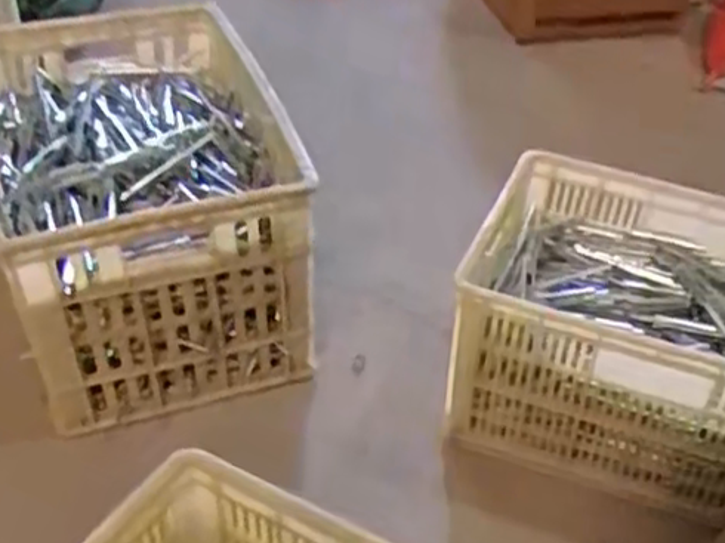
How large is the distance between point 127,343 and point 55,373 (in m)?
0.093

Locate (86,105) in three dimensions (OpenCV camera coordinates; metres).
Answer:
(-0.339, -0.202, 1.233)

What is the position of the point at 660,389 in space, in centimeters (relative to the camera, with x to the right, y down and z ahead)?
(31.9, 12.7, 100.3)

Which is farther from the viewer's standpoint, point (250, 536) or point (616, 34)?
point (616, 34)

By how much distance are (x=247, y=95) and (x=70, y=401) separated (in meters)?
0.431

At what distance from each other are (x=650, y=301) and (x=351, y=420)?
397 mm

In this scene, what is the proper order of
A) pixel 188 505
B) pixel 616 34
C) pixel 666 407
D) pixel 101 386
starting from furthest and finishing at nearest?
pixel 616 34, pixel 101 386, pixel 666 407, pixel 188 505

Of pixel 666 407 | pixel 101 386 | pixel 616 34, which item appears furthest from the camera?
pixel 616 34

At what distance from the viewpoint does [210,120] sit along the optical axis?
48.92 inches

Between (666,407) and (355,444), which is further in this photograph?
(355,444)

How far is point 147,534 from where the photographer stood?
0.823 meters

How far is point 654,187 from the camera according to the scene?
3.804ft

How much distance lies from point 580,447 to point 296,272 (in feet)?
1.278

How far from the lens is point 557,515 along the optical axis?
108.1cm

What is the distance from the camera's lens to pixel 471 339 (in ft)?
3.449

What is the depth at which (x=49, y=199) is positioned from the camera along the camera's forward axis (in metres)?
1.122

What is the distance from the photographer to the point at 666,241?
1.191 m

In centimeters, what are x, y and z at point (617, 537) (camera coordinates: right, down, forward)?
(28.7, 29.9, 104.4)

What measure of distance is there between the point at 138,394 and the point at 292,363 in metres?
0.189

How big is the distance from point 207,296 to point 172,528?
1.072ft

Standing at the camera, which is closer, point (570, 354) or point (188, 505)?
point (188, 505)

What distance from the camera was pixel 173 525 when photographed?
83.5 centimetres

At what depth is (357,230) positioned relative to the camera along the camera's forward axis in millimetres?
1456
